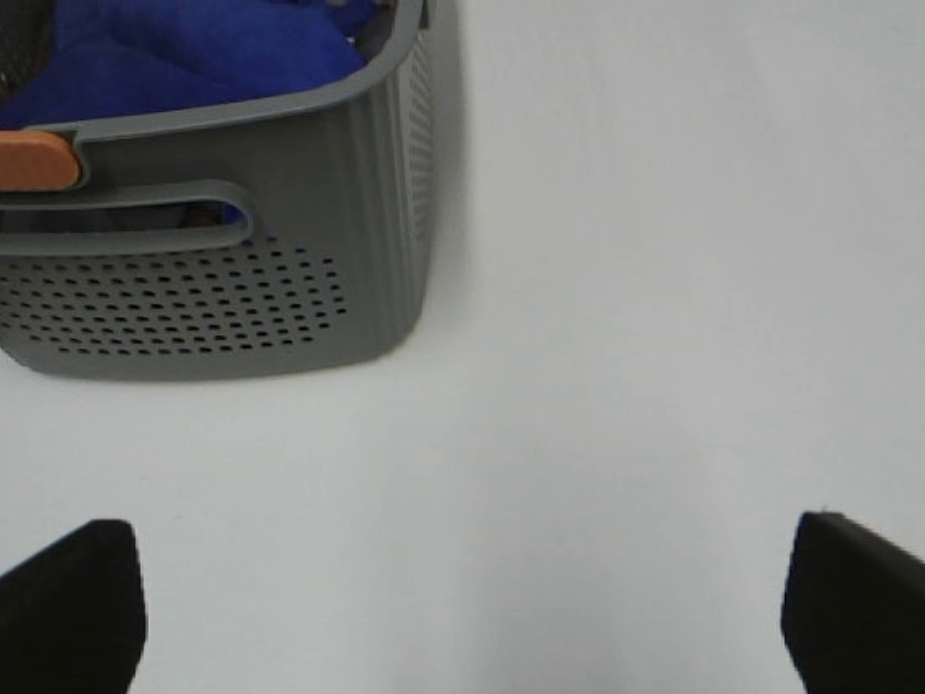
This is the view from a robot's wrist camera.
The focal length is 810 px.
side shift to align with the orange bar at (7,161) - 6.1 in to the left
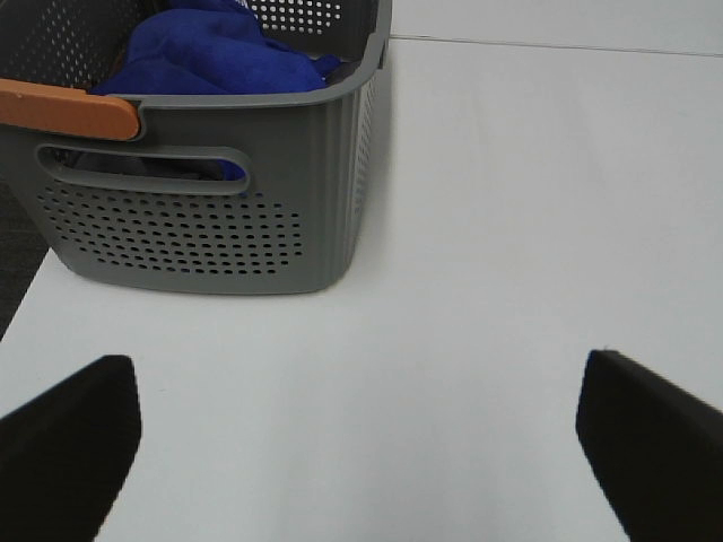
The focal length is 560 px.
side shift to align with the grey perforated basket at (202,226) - 3.9 in to the left
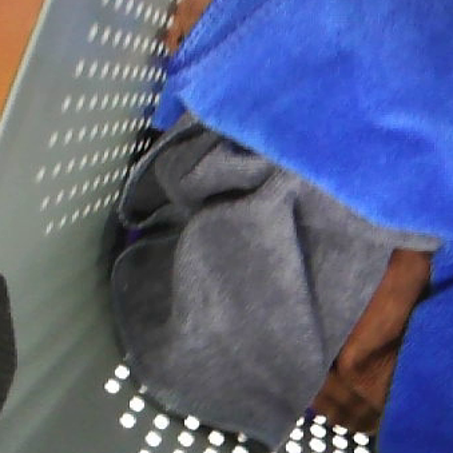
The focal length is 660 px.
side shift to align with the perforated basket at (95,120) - 2.1 in to the left
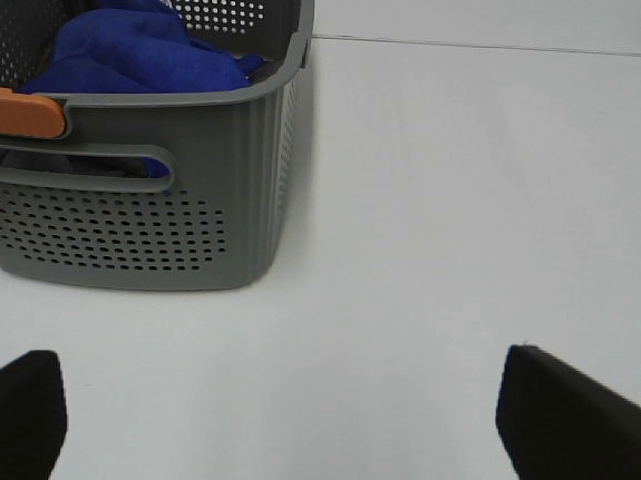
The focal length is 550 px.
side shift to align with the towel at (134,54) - 4.7 in to the left
